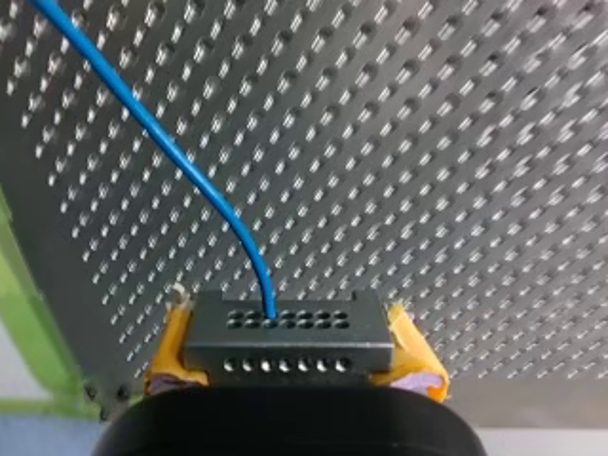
- I need to know which is nearer the camera, the surface at (342, 185) or the dark grey connector at pixel (289, 333).
- The dark grey connector at pixel (289, 333)
- Work out how far the surface at (111, 342) is from the camera's viewpoint. Roughly is fine.
- 17 in
- As seen in the photo, which lies farther from the camera: the surface at (278, 407) or the surface at (57, 137)?
- The surface at (57, 137)
